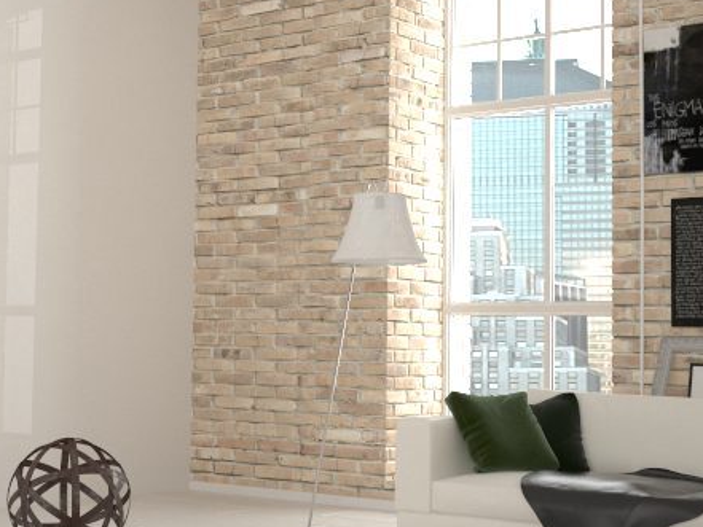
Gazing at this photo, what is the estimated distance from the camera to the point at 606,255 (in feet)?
28.5

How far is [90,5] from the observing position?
348 inches

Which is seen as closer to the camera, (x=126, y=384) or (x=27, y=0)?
(x=27, y=0)

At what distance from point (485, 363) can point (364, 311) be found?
0.89 meters

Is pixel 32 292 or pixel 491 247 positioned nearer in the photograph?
pixel 32 292

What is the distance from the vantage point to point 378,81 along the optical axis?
884cm

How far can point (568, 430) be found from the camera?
6428 mm

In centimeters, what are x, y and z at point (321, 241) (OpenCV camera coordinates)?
(-20, -14, 902)

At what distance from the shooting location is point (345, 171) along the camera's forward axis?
29.4 ft

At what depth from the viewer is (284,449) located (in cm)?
908

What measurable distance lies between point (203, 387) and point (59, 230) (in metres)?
1.60

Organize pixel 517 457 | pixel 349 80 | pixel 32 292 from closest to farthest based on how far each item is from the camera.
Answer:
1. pixel 517 457
2. pixel 32 292
3. pixel 349 80

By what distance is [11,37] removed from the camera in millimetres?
8277

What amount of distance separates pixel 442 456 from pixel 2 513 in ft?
9.76

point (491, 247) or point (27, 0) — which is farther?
point (491, 247)

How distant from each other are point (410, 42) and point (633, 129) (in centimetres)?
173

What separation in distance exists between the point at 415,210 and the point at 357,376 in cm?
110

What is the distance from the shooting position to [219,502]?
28.8 ft

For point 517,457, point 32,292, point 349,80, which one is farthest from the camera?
point 349,80

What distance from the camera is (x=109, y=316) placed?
891 cm

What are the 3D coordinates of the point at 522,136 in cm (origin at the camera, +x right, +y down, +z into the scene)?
(105, -80, 905)

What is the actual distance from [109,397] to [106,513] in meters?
2.51

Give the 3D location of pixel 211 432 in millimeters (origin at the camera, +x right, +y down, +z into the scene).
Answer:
(-941, 1128, 9448)
